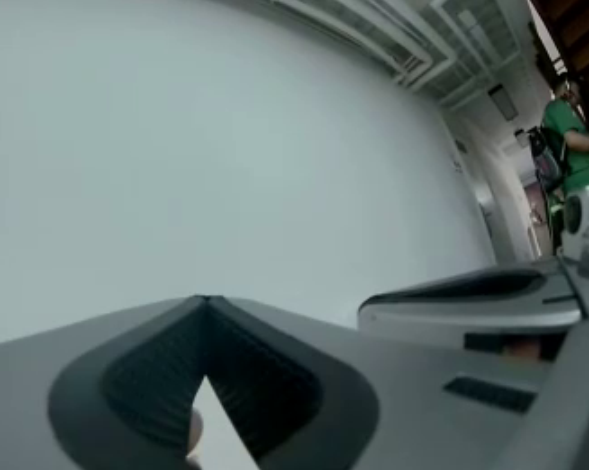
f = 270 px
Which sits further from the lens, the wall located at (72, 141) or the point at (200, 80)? point at (200, 80)
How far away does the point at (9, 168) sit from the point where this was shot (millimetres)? 391
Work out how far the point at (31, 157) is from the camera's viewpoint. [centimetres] 43.1
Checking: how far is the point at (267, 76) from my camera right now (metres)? 1.102
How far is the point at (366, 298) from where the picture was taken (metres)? 1.089
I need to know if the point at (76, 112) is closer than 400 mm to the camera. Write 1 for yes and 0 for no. 0
